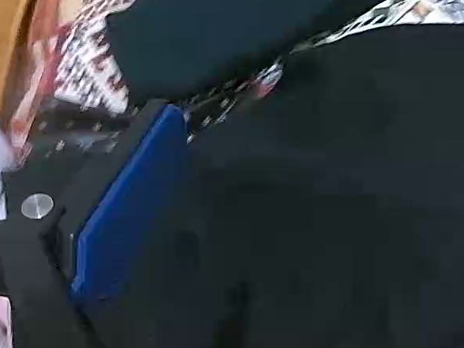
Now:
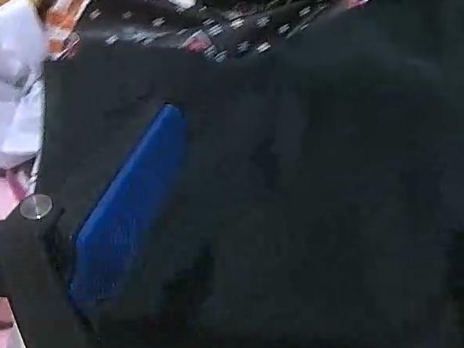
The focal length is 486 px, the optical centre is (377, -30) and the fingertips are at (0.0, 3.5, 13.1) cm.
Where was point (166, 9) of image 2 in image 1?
[101, 115]
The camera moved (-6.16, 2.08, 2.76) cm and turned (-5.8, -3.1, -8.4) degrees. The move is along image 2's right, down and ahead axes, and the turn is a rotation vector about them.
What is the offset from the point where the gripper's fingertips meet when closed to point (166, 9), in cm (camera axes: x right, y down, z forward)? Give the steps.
Same point in image 1: (101, 115)
Lens distortion: too large to triangulate
Estimated depth ~ 31.5 cm
Right of the camera ~ -14.7 cm
Down from the camera ~ 2.8 cm
Offset = (right, down, depth) - fingertips = (-14.7, 2.8, 31.5) - (0.0, 3.5, 13.1) = (-14.7, -0.7, 18.4) cm
Between the fingers? no
